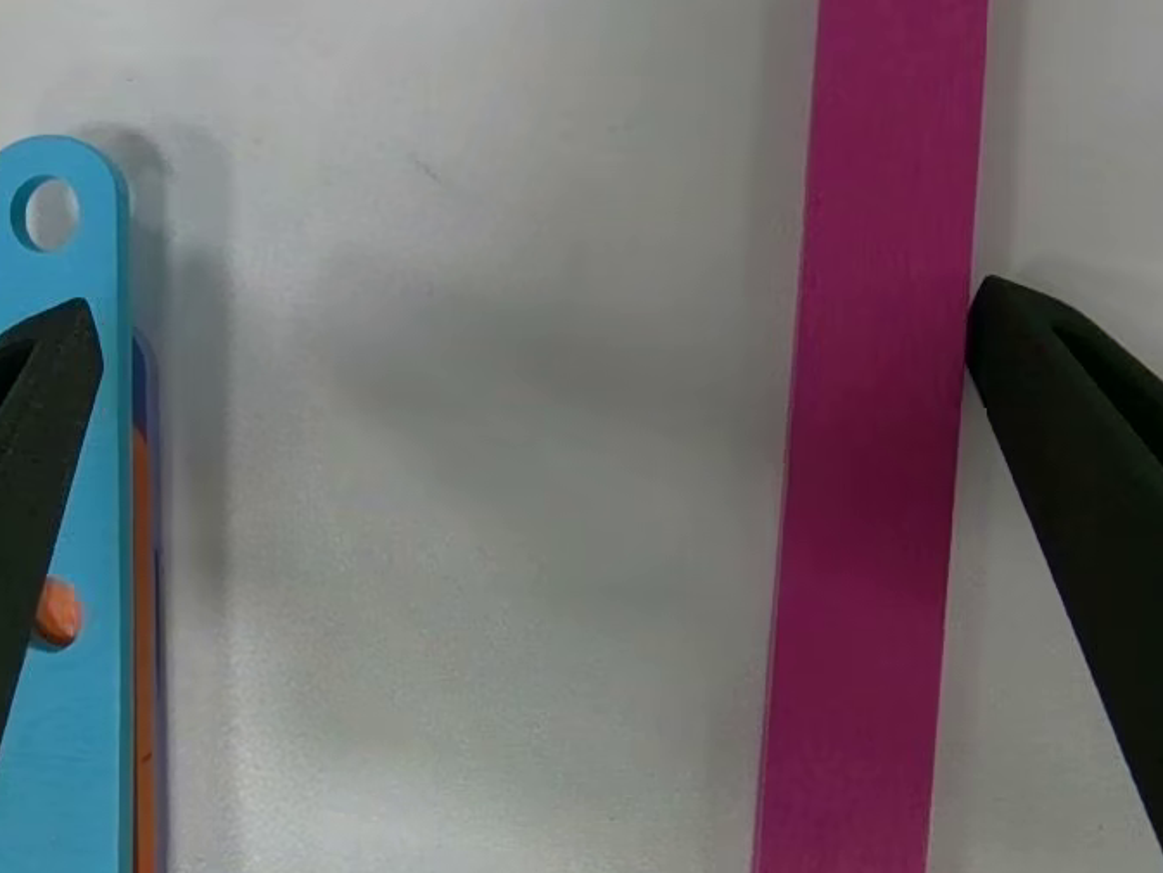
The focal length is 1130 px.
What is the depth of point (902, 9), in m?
0.123
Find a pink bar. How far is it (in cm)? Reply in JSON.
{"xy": [875, 395], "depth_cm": 12.3}
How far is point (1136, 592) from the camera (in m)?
0.093
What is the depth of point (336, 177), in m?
0.145
